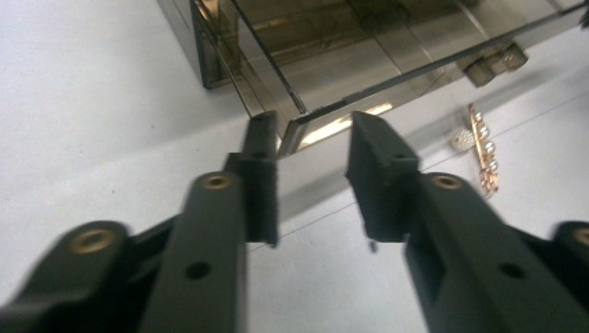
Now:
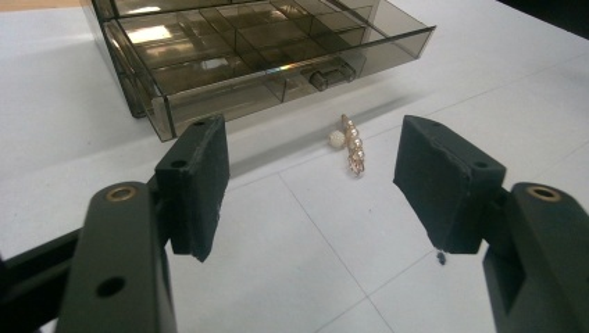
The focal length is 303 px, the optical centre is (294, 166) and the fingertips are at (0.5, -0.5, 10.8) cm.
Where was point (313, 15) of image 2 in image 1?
out of view
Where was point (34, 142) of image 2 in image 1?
[82, 120]
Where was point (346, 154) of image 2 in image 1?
[472, 161]
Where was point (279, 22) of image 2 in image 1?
out of view
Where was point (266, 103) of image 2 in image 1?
[401, 99]
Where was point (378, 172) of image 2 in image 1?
[512, 191]
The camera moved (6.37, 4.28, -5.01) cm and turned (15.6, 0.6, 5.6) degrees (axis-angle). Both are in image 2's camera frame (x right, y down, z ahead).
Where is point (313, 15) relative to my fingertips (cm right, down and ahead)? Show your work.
In image 1: out of view, so can't triangulate
Estimated depth ≈ 25.4 cm
Right of the camera = (x − centre x) × depth ÷ focal length = (313 − 294) × 25.4 ÷ 303 = 1.6 cm
Down from the camera = (y − centre y) × depth ÷ focal length = (15 − 166) × 25.4 ÷ 303 = -12.7 cm
Offset = (right, down, depth) − fingertips = (1.6, -12.7, 25.4) − (0.5, -0.5, 10.8) = (1.1, -12.2, 14.6) cm
If I closed now, would that point be between the fingertips? no
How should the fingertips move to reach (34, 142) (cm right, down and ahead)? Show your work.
In image 1: (82, 120)
Lens distortion: small
With the camera's turn undone = (82, 120) rotated by (-15.6, -0.6, -5.6) degrees = (77, 224)
Parallax in y = 224 − 142 = 82 px
Pixels from centre = 224 − 166 = 58 px
Depth = (focal length × move down − pixels from centre × move ahead) ÷ parallax = (303 × 4.28 − 58 × (-5.01)) ÷ 82 = (1296.84 − (-290.58)) ÷ 82 = 1587.42 ÷ 82 = 19.4 cm
Right of the camera ≈ -16.9 cm
Down from the camera ≈ -1.6 cm
Offset = (right, down, depth) − fingertips = (-16.9, -1.6, 19.4) − (0.5, -0.5, 10.8) = (-17.4, -1.1, 8.6) cm
If I closed now, would that point be between the fingertips? no
